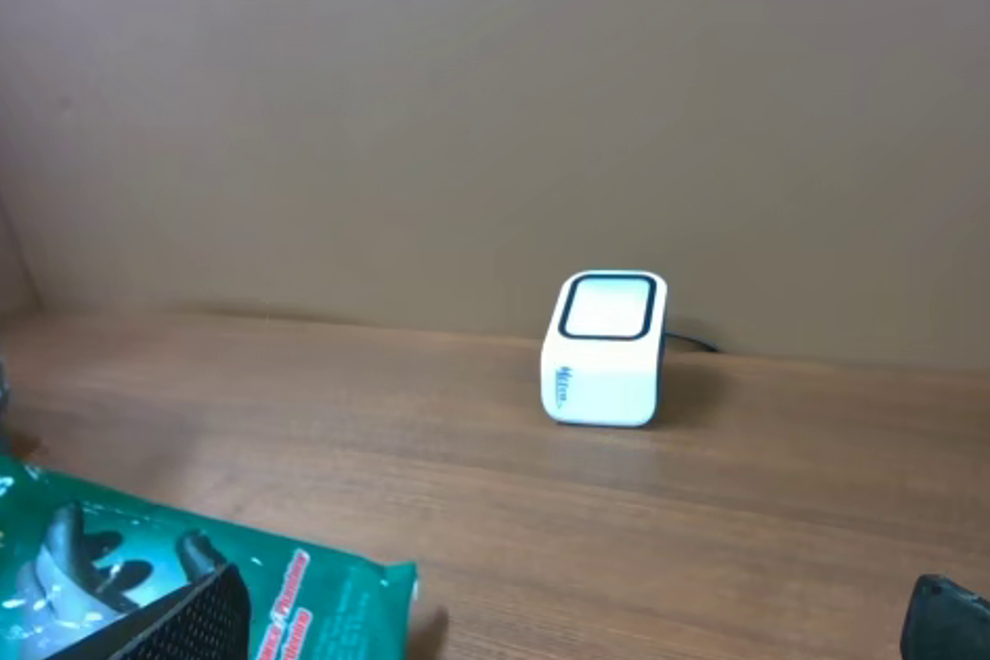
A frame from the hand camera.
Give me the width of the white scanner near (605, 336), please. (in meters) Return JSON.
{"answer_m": 0.090}
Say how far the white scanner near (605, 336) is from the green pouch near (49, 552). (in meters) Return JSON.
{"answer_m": 0.358}
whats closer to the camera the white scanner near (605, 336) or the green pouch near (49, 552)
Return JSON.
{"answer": "green pouch"}
